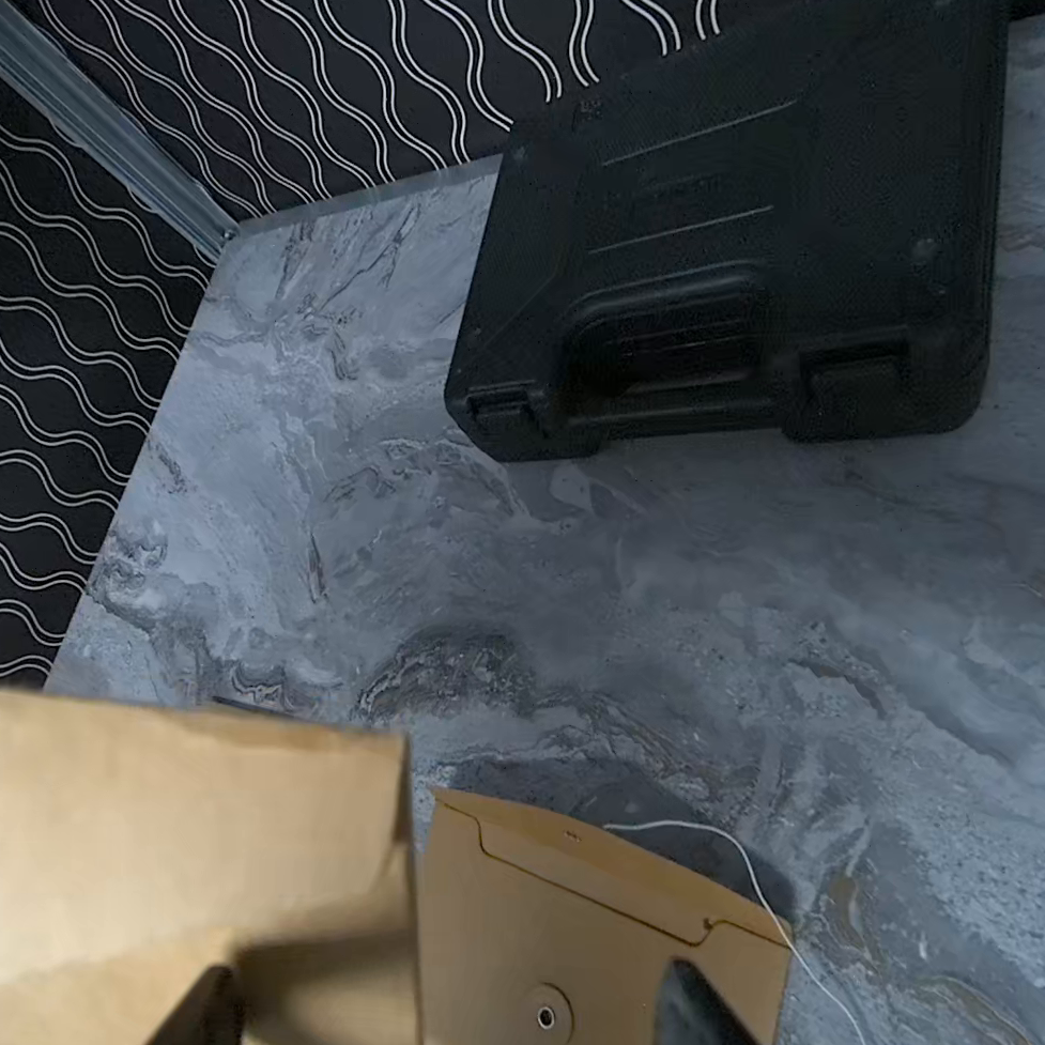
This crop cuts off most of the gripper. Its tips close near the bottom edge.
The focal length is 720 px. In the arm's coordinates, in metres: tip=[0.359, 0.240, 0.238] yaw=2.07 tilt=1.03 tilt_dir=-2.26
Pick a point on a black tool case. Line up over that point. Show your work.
Black tool case: pixel (735, 265)
Where the gripper would land: (455, 1007)
Gap right in the picture ≈ 0.042 m
Gap up in the picture ≈ 0.259 m
Picture right, in the arm's axes = (cos(yaw), sin(yaw)) = (cos(2.07), sin(2.07)) = (-0.479, 0.878)
Picture up, in the arm's axes = (-sin(yaw), cos(yaw)) = (-0.878, -0.479)
Move = gap right × picture right + gap up × picture up = 0.042 × (-0.479, 0.878) + 0.259 × (-0.878, -0.479) = (-0.248, -0.087) m
New position = tip + move = (0.359, 0.240) + (-0.248, -0.087) = (0.111, 0.153) m
Distance to move = √((-0.248)² + (-0.087)²) = 0.263 m
Lined up to begin with (within 0.02 m)? 0.263 ≥ 0.02, so no
